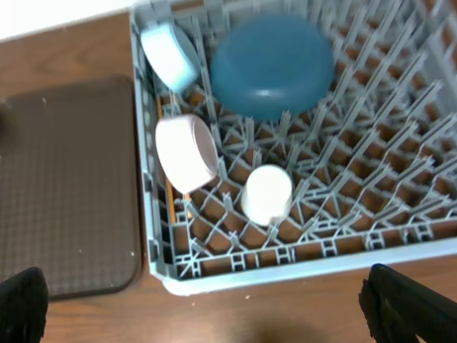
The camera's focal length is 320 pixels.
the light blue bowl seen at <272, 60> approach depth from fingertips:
42.8 centimetres.
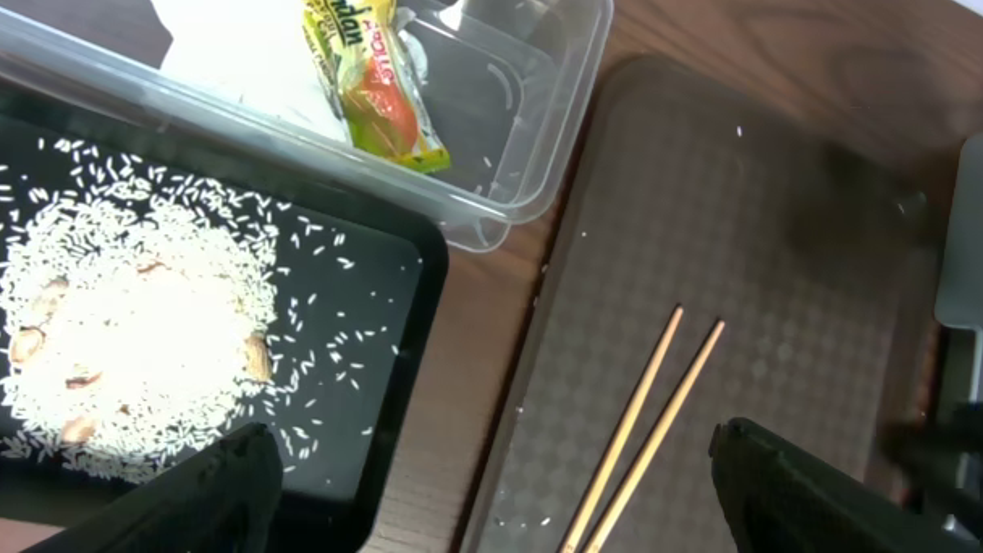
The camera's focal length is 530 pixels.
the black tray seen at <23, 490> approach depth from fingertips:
11.3 centimetres.
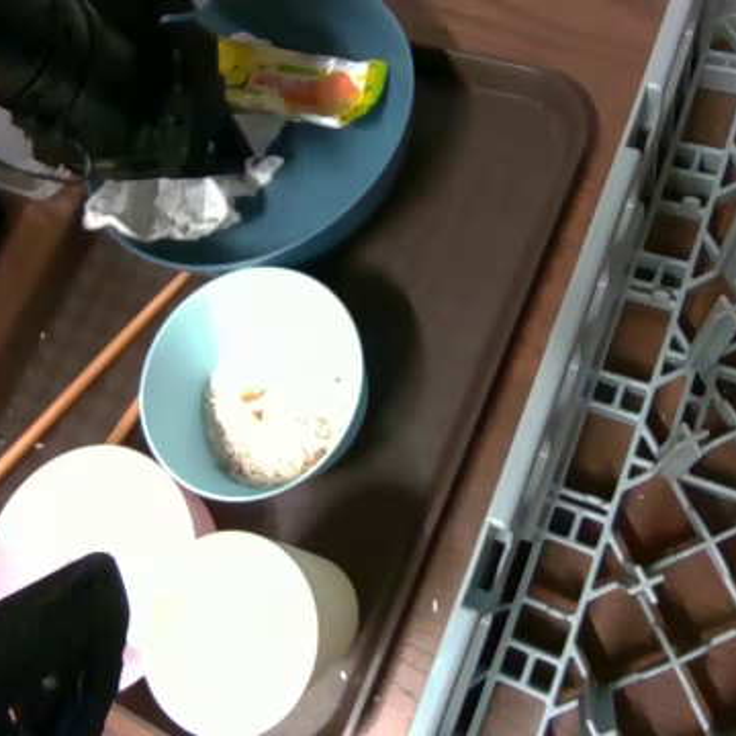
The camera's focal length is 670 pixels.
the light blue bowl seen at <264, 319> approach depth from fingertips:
26.6 centimetres.
